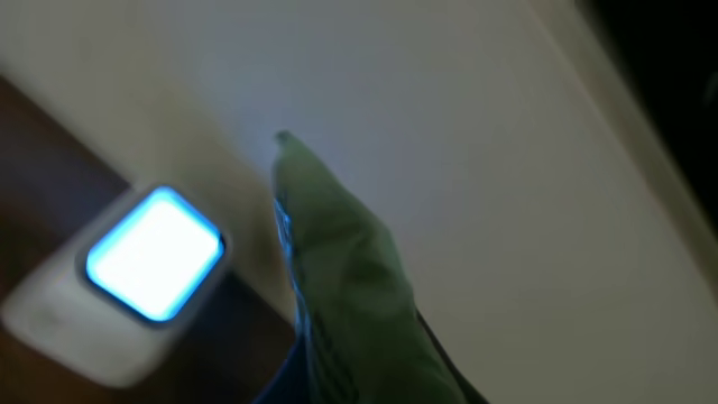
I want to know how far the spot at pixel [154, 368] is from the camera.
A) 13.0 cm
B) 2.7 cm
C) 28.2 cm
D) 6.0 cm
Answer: C) 28.2 cm
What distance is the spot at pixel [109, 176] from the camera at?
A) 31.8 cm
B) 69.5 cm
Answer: A) 31.8 cm
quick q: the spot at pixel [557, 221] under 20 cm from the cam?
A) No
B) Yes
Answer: A) No
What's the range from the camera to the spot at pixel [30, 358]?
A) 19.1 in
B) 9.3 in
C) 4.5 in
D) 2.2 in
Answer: B) 9.3 in
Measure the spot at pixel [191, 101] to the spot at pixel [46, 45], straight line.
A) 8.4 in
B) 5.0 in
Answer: B) 5.0 in
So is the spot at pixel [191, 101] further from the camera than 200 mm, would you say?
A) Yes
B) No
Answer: A) Yes
